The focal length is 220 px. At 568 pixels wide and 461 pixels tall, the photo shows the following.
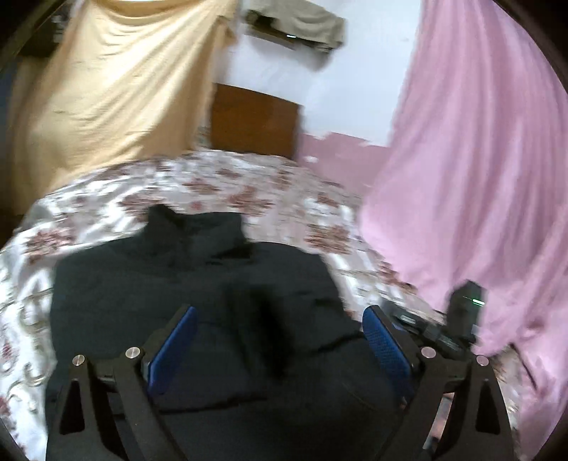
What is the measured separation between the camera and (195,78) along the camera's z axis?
3.236ft

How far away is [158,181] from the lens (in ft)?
2.339

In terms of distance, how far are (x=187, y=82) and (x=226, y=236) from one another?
3.730 feet

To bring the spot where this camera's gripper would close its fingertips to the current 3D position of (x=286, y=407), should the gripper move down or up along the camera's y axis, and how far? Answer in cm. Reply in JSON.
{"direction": "down", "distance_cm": 15.7}

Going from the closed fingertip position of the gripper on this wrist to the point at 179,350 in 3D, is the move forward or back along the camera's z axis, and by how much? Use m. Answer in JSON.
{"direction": "back", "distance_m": 0.046}

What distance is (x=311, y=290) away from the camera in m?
0.383

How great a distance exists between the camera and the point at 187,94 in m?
1.006

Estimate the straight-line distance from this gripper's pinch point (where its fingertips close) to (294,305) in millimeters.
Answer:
216

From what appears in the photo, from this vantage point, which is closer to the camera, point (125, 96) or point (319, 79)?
point (125, 96)

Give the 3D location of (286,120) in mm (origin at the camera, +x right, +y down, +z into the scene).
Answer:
(46, -967, 1481)

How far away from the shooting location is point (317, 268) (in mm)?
446

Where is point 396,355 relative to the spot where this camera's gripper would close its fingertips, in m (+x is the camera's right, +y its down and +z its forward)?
(0.049, 0.011, -0.057)

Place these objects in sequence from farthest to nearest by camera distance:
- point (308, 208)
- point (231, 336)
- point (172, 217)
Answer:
point (308, 208) → point (172, 217) → point (231, 336)

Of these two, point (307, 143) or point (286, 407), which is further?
point (307, 143)

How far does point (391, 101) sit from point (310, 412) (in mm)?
1323

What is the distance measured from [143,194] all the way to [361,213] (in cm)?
76.7

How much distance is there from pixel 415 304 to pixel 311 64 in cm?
182.5

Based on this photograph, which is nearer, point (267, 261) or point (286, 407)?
point (286, 407)

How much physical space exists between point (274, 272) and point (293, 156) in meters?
1.489

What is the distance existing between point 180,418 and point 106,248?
299 millimetres

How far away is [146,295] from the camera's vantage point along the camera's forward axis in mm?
271

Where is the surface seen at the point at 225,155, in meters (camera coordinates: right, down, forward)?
(-0.333, -0.555, 1.221)

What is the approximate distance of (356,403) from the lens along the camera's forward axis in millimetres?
226

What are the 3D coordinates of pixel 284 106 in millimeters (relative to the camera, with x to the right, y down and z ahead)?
(27, -1057, 1411)

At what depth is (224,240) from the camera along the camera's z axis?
41.3 cm

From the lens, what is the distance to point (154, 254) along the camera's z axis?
33.8 cm

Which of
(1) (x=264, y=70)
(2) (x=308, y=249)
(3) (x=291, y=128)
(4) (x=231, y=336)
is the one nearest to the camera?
(4) (x=231, y=336)
